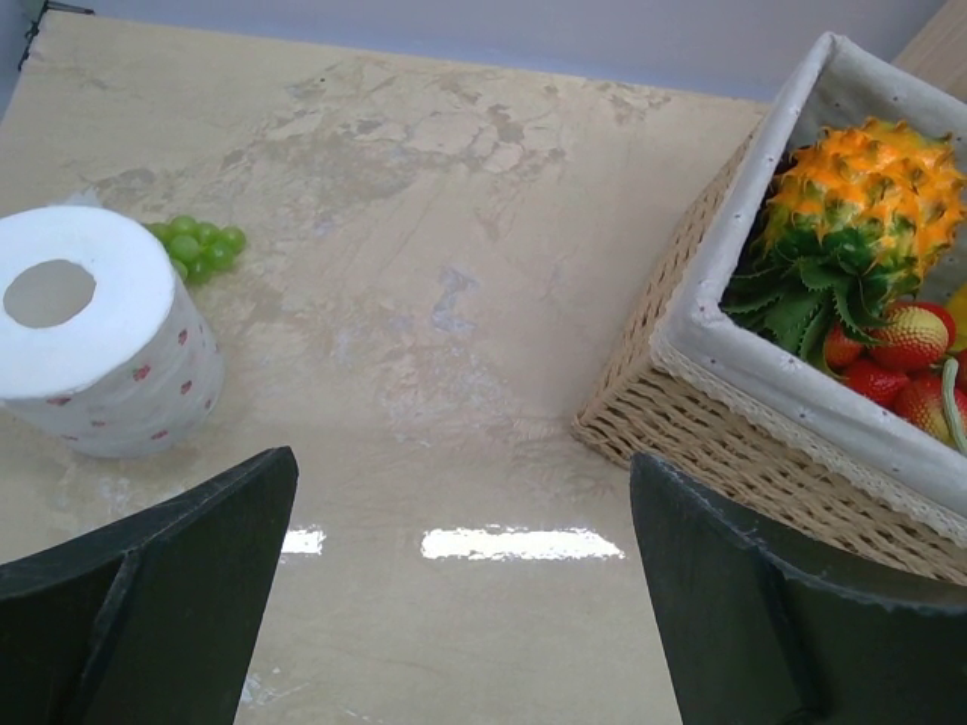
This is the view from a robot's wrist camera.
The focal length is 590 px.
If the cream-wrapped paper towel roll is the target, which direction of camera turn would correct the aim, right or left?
left

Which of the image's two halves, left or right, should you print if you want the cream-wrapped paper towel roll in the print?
left

